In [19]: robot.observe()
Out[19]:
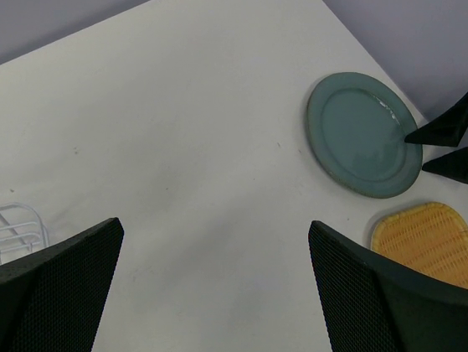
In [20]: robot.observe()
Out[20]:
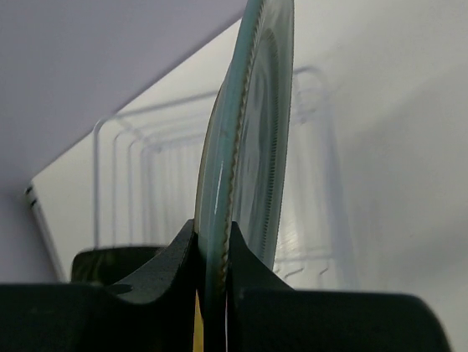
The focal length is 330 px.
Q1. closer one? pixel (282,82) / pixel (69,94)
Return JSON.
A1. {"answer": "pixel (282,82)"}

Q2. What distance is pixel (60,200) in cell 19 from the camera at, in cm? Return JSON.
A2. {"answer_cm": 37}

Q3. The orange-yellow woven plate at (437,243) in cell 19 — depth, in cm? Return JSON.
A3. {"answer_cm": 51}

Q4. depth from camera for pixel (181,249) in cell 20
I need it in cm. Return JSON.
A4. {"answer_cm": 10}

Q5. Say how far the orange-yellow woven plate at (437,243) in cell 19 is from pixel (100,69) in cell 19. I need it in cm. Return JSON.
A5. {"answer_cm": 56}

